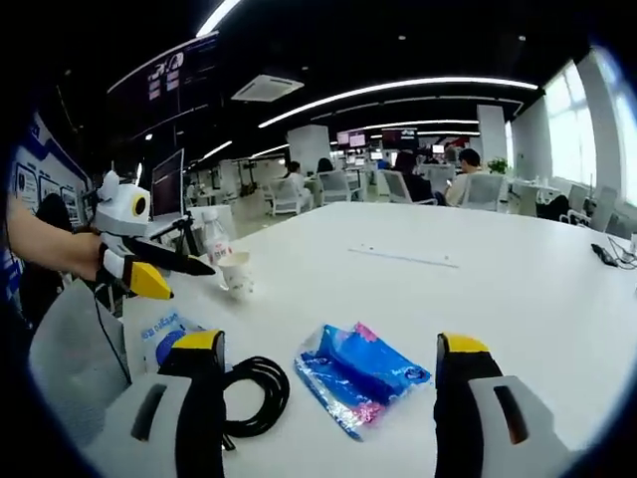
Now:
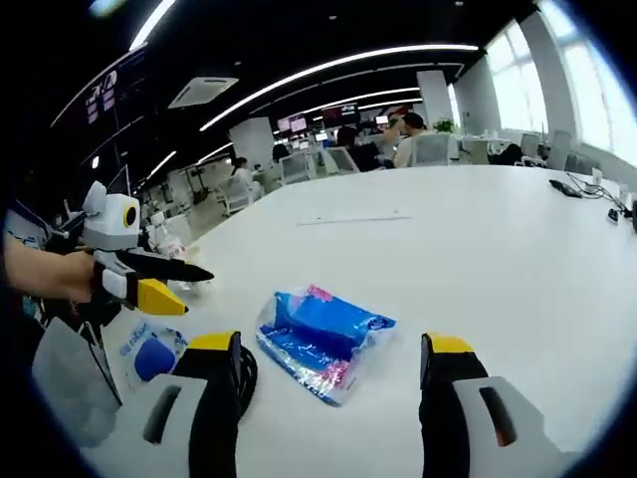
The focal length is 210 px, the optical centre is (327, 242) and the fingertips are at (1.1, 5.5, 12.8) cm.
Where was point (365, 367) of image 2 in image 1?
[398, 414]
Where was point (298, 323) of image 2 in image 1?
[341, 358]
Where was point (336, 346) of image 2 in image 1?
[375, 389]
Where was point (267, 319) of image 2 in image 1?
[310, 347]
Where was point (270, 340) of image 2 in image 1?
[308, 367]
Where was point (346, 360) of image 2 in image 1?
[381, 404]
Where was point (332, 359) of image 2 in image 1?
[366, 399]
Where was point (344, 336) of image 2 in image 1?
[384, 382]
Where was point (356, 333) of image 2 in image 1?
[395, 380]
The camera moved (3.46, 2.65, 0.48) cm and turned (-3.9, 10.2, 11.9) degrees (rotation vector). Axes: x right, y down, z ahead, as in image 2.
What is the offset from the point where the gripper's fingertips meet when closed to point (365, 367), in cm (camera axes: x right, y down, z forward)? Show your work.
Same point in image 1: (398, 414)
Lens distortion: too large to triangulate
Depth by eye ≈ 17.1 cm
Right of the camera ≈ 3.6 cm
Down from the camera ≈ 11.8 cm
Offset = (right, down, depth) − fingertips = (3.6, 11.8, 17.1) − (1.1, 5.5, 12.8) = (2.5, 6.3, 4.3) cm
Between the fingers? no
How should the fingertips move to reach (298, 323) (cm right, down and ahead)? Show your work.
Same point in image 1: (341, 358)
Lens distortion: too large to triangulate
Depth by eye ≈ 20.9 cm
Right of the camera ≈ -3.1 cm
Down from the camera ≈ 8.5 cm
Offset = (right, down, depth) − fingertips = (-3.1, 8.5, 20.9) − (1.1, 5.5, 12.8) = (-4.2, 3.0, 8.1) cm
Between the fingers? no
